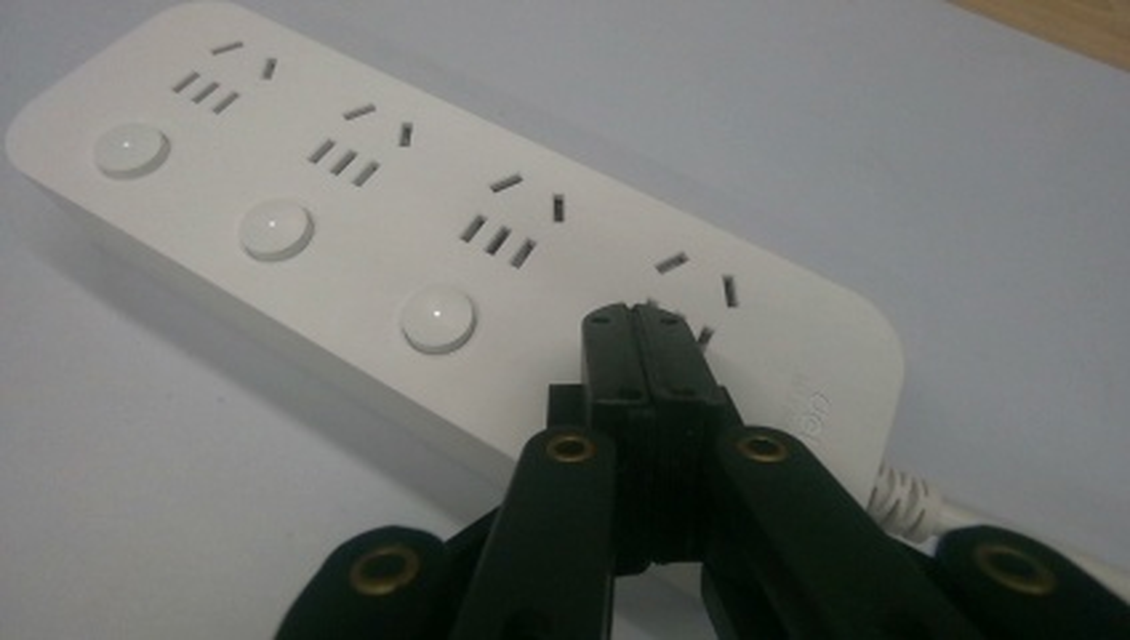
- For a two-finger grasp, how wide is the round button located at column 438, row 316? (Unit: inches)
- 0.6 inches
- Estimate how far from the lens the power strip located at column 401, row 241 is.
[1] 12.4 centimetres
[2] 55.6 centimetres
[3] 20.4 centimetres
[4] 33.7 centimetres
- [1]
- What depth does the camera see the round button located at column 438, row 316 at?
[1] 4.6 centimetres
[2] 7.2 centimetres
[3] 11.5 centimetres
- [3]
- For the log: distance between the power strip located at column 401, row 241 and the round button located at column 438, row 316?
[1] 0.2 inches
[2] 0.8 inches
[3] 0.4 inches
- [2]
